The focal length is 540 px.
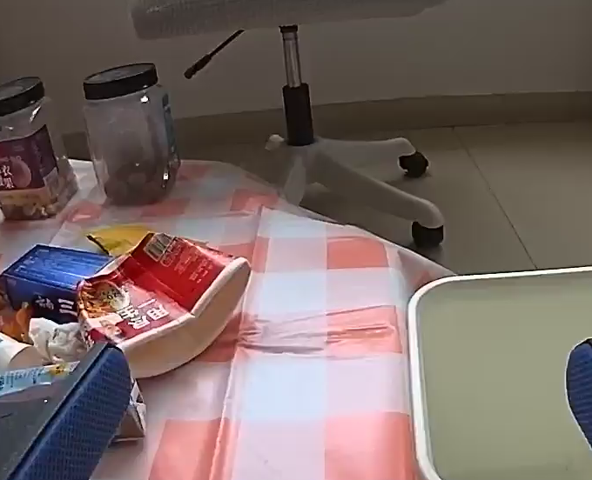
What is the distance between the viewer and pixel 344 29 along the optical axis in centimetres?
136.9

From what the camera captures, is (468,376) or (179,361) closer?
(179,361)

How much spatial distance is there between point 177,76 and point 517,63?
976 millimetres

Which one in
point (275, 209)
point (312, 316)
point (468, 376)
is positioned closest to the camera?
point (312, 316)

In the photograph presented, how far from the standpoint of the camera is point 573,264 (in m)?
0.86

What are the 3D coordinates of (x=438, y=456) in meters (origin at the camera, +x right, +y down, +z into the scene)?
(0.145, 0.232, 0.522)

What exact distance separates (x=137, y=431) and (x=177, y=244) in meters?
0.17

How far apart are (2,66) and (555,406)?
166.5 cm

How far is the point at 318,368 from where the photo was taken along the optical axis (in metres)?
0.38

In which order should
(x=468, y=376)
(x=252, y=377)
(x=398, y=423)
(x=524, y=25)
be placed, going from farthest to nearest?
(x=524, y=25), (x=468, y=376), (x=252, y=377), (x=398, y=423)

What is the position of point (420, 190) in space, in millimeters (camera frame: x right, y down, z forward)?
(274, -107, 1155)

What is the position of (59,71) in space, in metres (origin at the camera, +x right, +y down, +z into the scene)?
(-0.719, -0.485, 1.441)

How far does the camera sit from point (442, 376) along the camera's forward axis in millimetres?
467

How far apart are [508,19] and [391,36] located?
13.37 inches

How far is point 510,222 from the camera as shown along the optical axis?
1.00 meters

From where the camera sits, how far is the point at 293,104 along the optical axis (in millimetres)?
983

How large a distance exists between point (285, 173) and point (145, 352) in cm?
66.6

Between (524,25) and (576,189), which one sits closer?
(576,189)

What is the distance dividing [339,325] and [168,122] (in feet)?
1.22

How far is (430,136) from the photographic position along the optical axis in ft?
4.67

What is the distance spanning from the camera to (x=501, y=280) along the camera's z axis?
43.1 centimetres

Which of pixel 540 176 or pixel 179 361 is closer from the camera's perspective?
pixel 179 361

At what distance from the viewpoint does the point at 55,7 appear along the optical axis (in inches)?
52.85
